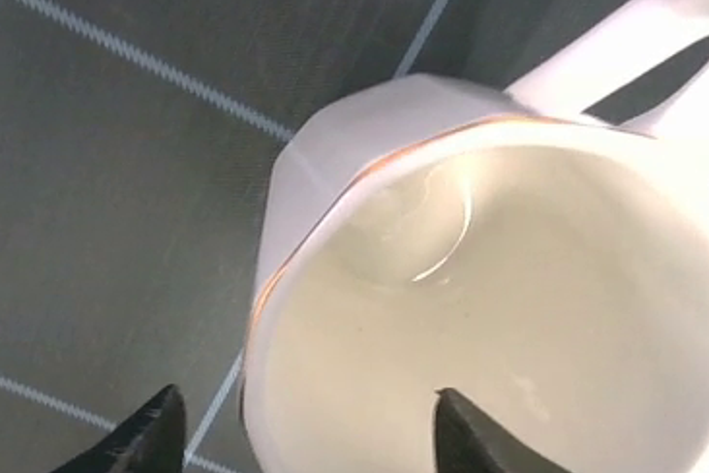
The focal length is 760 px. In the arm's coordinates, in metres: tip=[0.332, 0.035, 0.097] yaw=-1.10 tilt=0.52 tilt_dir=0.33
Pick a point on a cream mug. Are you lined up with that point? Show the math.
Cream mug: pixel (510, 251)
Going straight down, the gripper lands at: (308, 407)
Error right in the picture ≈ 0.056 m
Error up in the picture ≈ 0.016 m
Picture right, in the arm's axes = (cos(yaw), sin(yaw)) = (cos(-1.10), sin(-1.10)) = (0.454, -0.891)
Picture up, in the arm's axes = (-sin(yaw), cos(yaw)) = (0.891, 0.454)
Move = error right × picture right + error up × picture up = 0.056 × (0.454, -0.891) + 0.016 × (0.891, 0.454) = (0.040, -0.043) m
Target = tip + move = (0.332, 0.035) + (0.040, -0.043) = (0.372, -0.008) m
Distance to move = √(0.040² + (-0.043)²) = 0.059 m
Lined up (within 0.02 m)? 0.059 ≥ 0.02, so no
